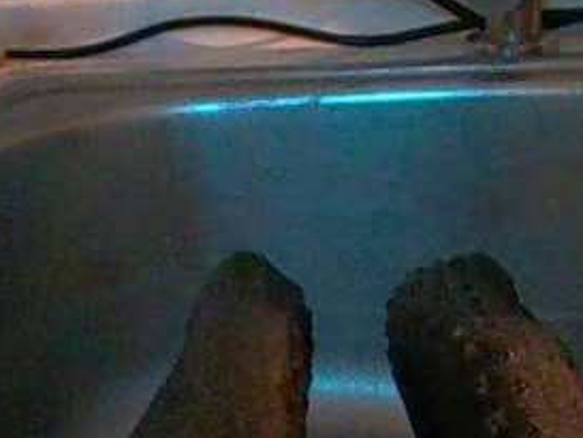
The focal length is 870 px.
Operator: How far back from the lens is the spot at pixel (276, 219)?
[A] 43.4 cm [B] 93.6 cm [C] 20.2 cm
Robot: [A] 43.4 cm
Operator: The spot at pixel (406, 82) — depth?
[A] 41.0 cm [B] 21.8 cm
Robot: [A] 41.0 cm
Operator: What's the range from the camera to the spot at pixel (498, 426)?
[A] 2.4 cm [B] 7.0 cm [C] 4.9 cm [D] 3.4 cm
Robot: [B] 7.0 cm
